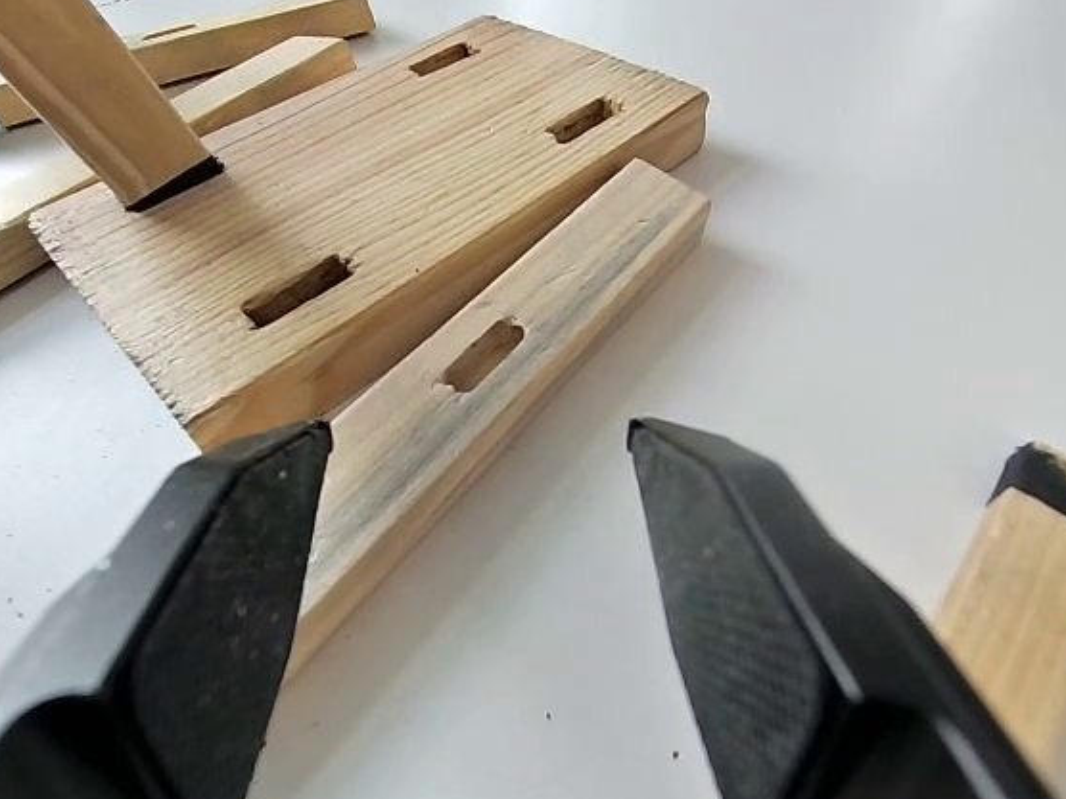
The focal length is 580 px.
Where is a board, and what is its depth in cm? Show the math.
Location: (372, 200)
Edge pixels: (119, 340), (693, 87)
Size in the image = sqrt((693 - 119)^2 + (340 - 87)^2) = 627 px
Actual size ≈ 20.6 cm
Depth = focal length * actual size / size in the image = 580 * 20.6 / 627 = 19.1 cm
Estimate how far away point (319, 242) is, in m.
0.172
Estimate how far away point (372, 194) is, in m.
0.185
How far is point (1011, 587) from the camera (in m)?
0.115
